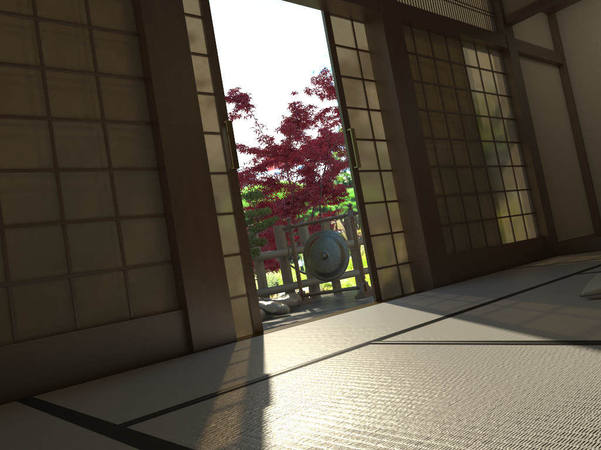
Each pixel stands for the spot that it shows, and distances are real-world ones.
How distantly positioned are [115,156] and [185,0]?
47.5 inches

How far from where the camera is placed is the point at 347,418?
1.10 m

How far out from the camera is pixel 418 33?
4.58 metres

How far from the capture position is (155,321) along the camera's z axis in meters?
2.57

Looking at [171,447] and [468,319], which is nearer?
[171,447]

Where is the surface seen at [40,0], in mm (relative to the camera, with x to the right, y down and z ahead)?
(-1262, -1089, 2524)

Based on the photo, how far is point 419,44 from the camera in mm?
4566

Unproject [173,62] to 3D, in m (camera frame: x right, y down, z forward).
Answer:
(-0.69, -0.88, 2.83)

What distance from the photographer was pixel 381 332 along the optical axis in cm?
220

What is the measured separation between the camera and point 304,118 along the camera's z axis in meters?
7.80

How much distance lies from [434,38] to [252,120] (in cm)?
634

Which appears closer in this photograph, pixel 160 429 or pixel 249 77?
pixel 160 429

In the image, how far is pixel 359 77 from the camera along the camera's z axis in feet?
13.6

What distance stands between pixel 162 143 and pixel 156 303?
826 mm

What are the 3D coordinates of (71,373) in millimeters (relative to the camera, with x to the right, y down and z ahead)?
(-1005, 652, 2283)

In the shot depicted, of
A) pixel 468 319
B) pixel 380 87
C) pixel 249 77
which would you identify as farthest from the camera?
pixel 249 77

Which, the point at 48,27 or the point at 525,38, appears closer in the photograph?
the point at 48,27

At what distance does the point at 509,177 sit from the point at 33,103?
170 inches

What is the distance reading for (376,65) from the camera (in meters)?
4.20

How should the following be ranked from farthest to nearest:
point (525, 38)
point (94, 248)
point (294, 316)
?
1. point (525, 38)
2. point (294, 316)
3. point (94, 248)

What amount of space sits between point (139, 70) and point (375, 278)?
7.02ft

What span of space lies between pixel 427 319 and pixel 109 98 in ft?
6.28

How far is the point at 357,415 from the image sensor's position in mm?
1106
